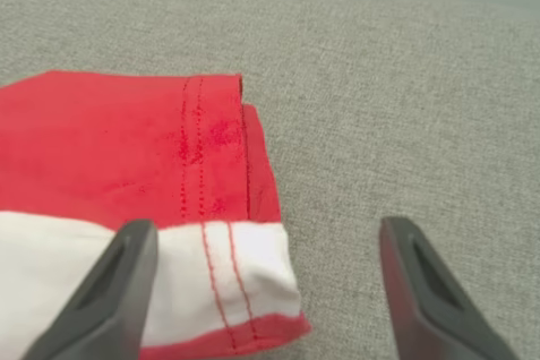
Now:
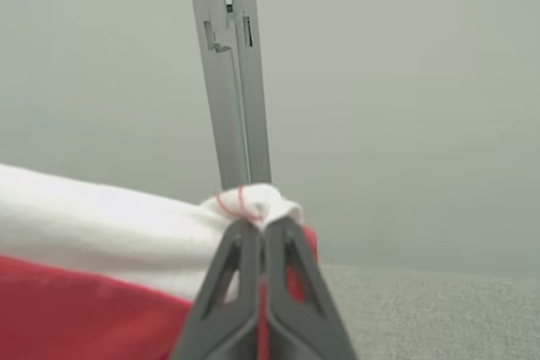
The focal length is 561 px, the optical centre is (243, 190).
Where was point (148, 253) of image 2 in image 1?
moved
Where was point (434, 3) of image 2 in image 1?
out of view
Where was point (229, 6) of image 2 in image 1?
out of view
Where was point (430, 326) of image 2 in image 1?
out of view
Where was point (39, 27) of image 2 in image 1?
out of view
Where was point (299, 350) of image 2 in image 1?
on the gripper
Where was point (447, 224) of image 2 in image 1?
out of view
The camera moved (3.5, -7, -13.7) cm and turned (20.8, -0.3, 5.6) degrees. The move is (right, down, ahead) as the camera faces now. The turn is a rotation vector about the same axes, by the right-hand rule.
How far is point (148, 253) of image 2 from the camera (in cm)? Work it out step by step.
Match in image 1: it moved, so can't triangulate
Estimated depth ≈ 12.3 cm
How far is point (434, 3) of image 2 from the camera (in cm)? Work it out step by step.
Match in image 1: out of view, so can't triangulate
Estimated depth ≈ 60.7 cm
